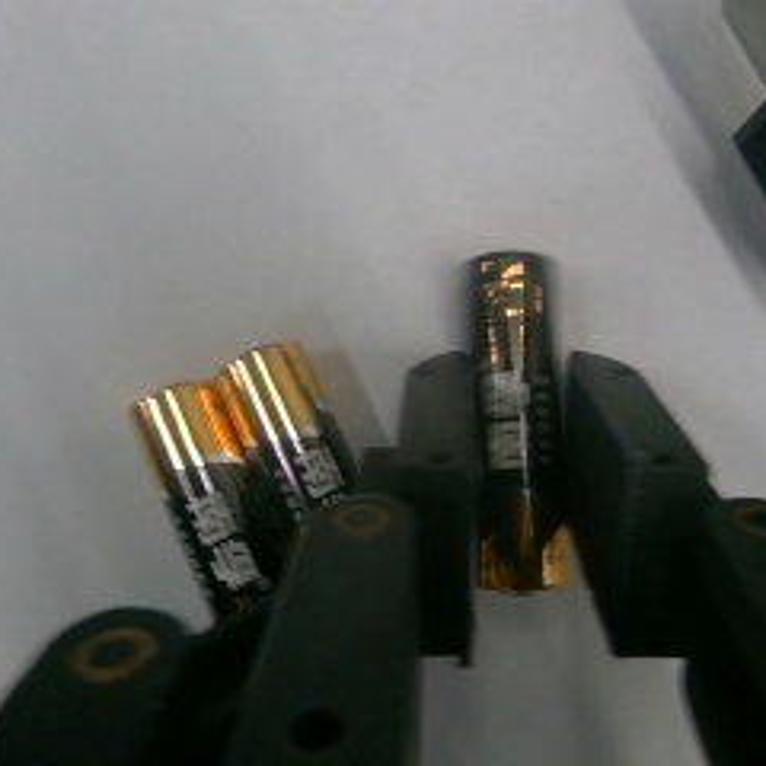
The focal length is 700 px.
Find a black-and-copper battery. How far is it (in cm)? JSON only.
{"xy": [521, 525], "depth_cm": 8.9}
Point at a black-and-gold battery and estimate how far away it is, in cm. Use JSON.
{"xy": [272, 390], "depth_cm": 10.3}
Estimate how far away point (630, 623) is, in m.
0.076
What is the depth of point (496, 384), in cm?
9.1
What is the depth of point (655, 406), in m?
0.082
